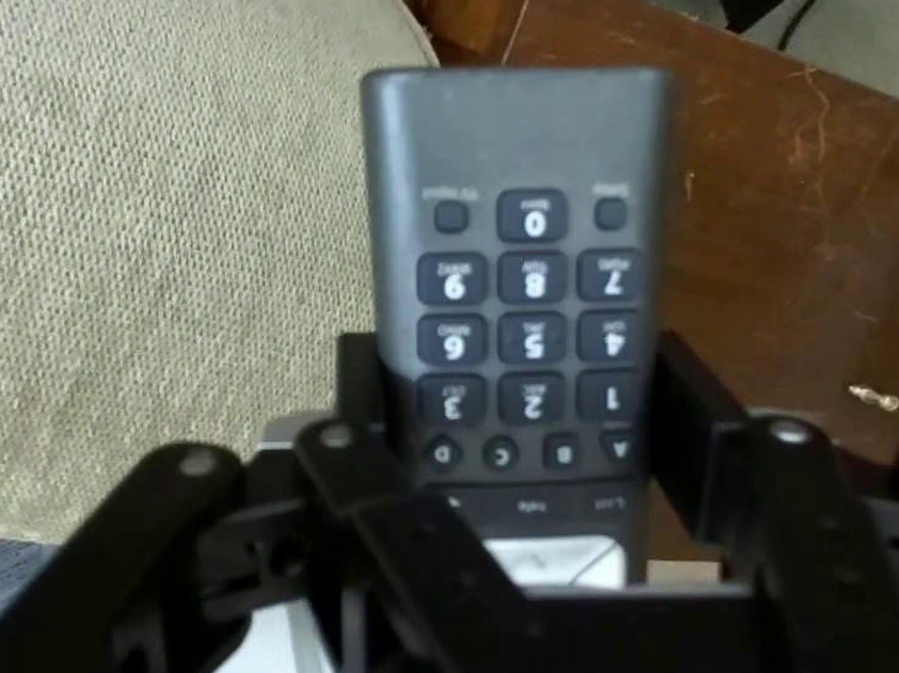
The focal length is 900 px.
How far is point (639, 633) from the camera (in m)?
0.090
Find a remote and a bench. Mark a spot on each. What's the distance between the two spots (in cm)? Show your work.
Remote: pixel (521, 298), depth: about 14.5 cm
Bench: pixel (858, 231), depth: about 64.7 cm
Offset in the image plane: about 33.9 cm
Depth offset = 64.7 - 14.5 = 50.2 cm
Straight-line distance = sqrt(offset in the image plane^2 + depth offset^2) = sqrt(33.9^2 + 50.2^2) = 60.6 cm
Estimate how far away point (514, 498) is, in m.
0.152
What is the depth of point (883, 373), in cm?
72.2
